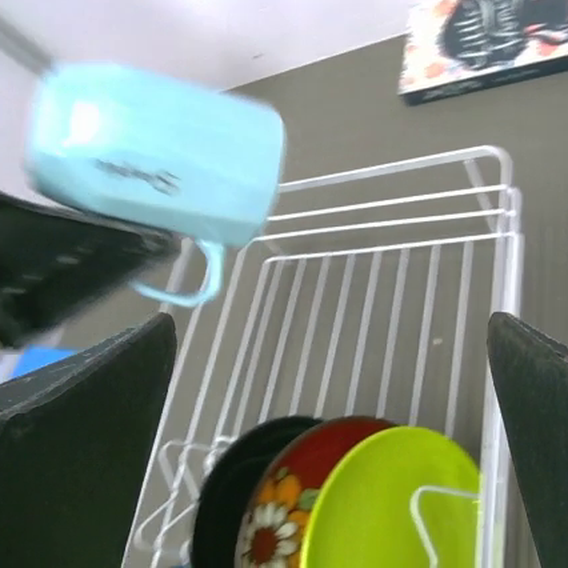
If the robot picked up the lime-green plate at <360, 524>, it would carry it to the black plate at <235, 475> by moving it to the left in the frame.
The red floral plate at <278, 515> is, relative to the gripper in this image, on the left.
